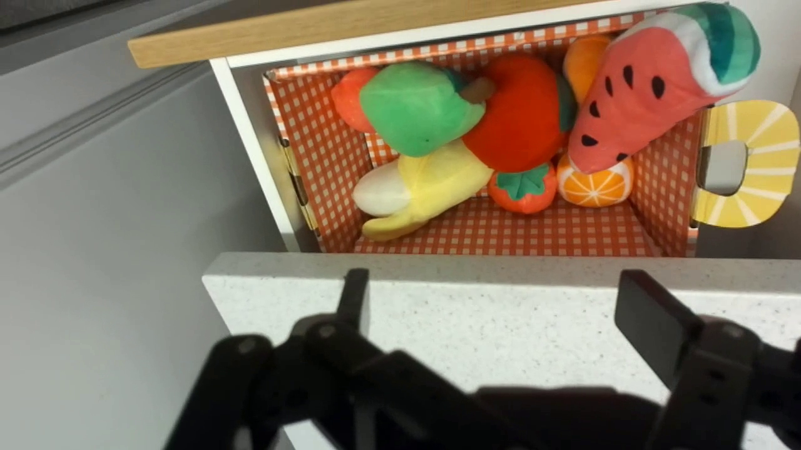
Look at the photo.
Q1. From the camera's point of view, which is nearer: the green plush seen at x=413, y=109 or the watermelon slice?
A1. watermelon slice

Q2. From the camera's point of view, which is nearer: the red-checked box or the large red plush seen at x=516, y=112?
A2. large red plush

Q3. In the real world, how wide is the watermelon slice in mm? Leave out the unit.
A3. 50

